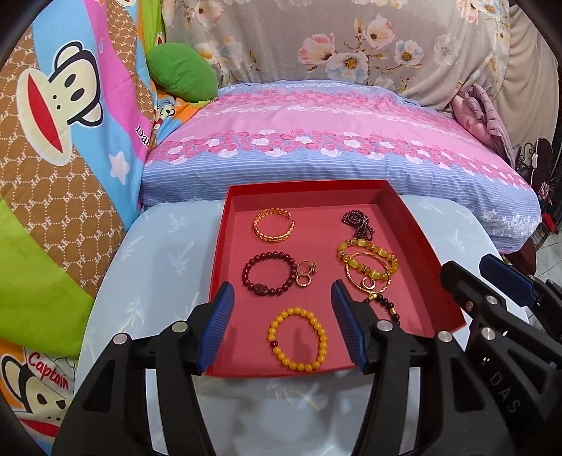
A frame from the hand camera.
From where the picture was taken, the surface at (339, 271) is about 0.247 m away.
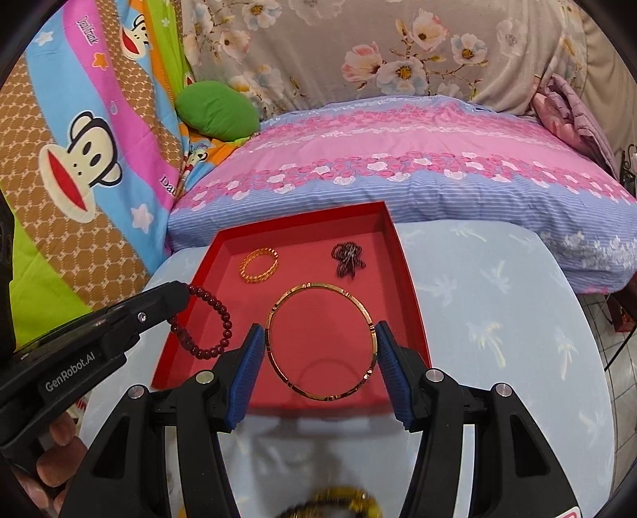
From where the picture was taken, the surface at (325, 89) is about 0.858 m away.
